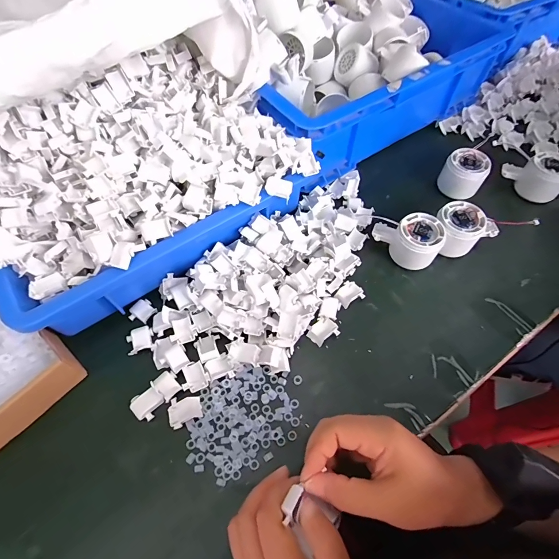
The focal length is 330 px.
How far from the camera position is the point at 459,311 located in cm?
41.5

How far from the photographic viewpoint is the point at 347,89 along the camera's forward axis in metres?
0.549

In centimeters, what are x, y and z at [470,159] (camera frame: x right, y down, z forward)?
(27.7, -17.4, 48.2)

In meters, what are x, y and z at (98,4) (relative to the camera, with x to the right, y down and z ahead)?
(-0.144, -0.219, 0.265)

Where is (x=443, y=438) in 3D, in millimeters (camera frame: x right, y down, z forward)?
(502, 488, 1022)

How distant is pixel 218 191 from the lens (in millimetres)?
372

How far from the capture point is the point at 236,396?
1.161 feet

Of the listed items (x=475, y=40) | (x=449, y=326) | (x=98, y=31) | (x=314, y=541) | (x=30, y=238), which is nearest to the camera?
(x=314, y=541)

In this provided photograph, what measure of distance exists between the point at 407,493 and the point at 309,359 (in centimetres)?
16.0

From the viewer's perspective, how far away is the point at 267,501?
24.4cm

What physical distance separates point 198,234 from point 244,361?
154mm

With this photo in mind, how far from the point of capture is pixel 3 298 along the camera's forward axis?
0.323m

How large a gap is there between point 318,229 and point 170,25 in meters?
0.262

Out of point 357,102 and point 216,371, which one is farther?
point 357,102

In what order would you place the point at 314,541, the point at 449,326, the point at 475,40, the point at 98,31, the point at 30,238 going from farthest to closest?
the point at 475,40, the point at 449,326, the point at 30,238, the point at 98,31, the point at 314,541

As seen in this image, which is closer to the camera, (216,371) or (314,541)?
(314,541)

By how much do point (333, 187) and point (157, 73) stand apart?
274mm

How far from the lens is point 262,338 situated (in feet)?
1.238

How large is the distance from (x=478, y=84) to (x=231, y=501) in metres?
0.747

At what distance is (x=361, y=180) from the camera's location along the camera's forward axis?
0.517 m

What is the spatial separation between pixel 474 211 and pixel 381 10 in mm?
376

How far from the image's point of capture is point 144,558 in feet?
0.967
